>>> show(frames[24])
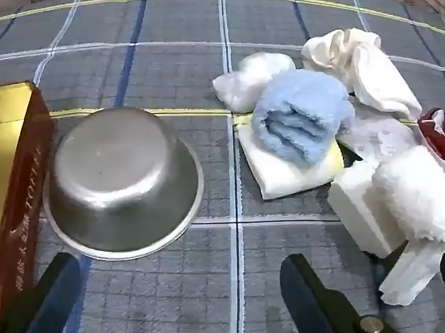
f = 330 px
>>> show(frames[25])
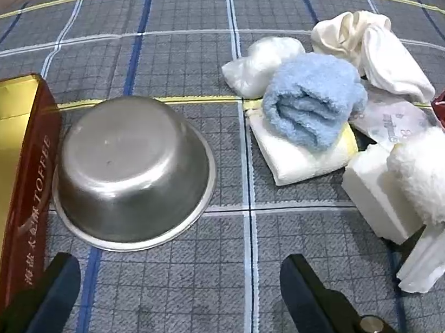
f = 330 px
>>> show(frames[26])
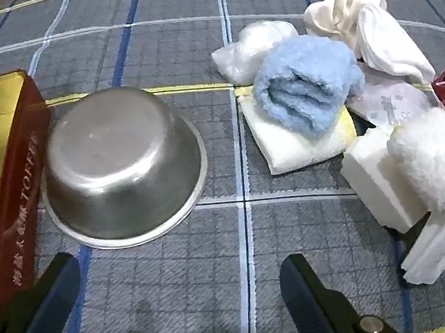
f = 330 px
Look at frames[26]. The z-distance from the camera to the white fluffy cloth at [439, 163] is 13.5 centimetres.
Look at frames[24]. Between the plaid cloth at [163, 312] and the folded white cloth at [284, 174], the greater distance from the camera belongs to the folded white cloth.
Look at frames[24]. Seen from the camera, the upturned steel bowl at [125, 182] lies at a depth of 20.8 centimetres.
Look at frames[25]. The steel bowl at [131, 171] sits 20.5 centimetres from the camera.
